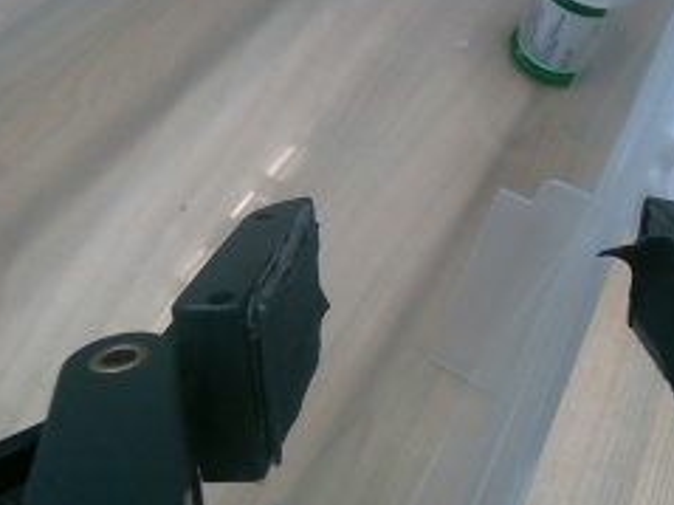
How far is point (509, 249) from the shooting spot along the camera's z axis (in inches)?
5.11

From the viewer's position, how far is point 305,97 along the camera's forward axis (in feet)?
0.83

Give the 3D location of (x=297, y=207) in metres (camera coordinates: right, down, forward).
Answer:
(-0.006, -0.008, 0.108)

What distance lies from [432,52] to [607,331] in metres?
0.14

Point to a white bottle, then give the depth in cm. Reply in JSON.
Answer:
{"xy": [571, 4], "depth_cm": 22.8}

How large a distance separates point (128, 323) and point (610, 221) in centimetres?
15.5

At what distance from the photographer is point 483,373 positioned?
0.640 feet

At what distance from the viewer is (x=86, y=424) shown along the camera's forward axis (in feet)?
0.22

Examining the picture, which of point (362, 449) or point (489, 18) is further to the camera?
point (489, 18)

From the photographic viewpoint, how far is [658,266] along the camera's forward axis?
0.295 ft

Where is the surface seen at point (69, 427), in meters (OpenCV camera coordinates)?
(-0.027, 0.018, 0.067)

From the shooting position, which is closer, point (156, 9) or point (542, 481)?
point (542, 481)

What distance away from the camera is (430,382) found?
0.19 meters

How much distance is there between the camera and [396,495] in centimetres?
17.6

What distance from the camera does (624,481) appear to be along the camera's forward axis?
0.18m

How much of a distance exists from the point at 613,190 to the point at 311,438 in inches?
4.75

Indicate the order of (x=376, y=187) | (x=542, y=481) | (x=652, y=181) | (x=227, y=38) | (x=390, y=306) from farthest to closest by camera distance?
(x=227, y=38) > (x=376, y=187) > (x=390, y=306) > (x=542, y=481) > (x=652, y=181)

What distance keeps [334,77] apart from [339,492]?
164 mm
